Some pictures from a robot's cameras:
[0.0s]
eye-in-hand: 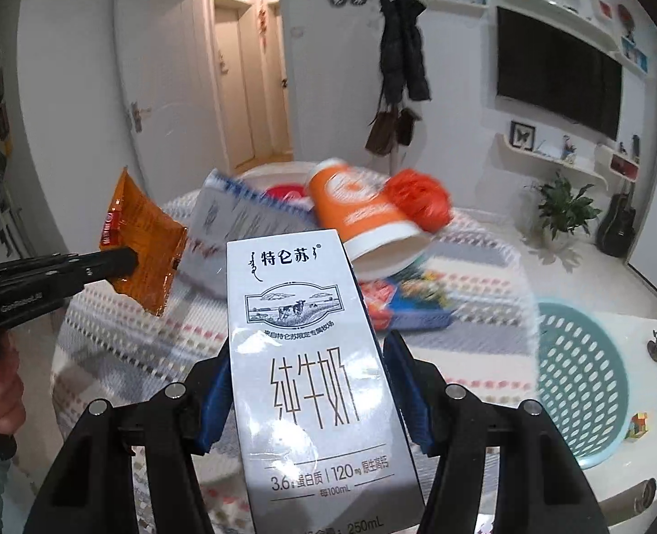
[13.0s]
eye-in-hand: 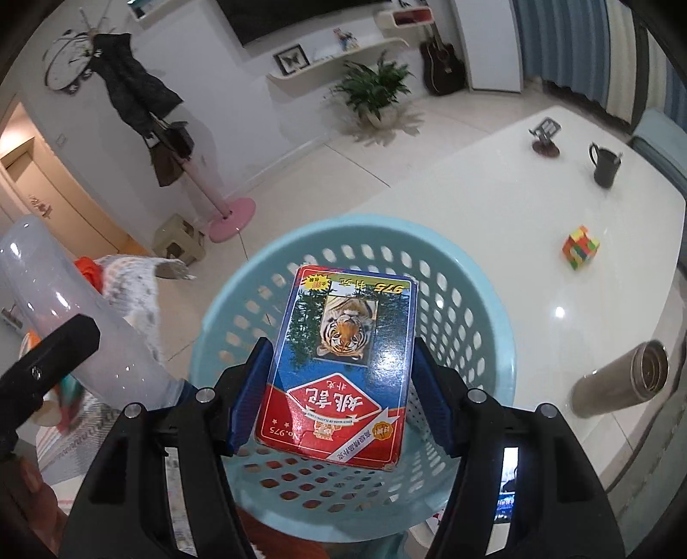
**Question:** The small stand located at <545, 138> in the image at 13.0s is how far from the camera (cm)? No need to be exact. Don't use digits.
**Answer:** Fifty centimetres.

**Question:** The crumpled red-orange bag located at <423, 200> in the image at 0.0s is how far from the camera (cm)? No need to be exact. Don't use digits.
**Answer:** Thirty-two centimetres.

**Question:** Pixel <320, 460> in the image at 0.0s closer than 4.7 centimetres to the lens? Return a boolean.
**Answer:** False

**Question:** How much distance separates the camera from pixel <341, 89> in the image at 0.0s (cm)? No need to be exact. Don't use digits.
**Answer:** One hundred fifty-four centimetres.

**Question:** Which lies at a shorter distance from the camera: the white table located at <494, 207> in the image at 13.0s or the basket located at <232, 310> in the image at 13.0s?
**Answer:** The basket.

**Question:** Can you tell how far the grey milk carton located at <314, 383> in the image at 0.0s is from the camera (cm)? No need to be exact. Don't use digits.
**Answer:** Nine centimetres.

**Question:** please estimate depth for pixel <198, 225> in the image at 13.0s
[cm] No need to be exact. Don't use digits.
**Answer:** One hundred sixty-six centimetres.

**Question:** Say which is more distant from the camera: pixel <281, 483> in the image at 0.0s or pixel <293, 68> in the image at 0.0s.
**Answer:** Pixel <293, 68> in the image at 0.0s.

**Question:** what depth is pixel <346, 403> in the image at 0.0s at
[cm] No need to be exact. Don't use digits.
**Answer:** Eight centimetres.

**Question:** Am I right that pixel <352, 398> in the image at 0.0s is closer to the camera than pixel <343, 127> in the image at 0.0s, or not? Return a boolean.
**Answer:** True

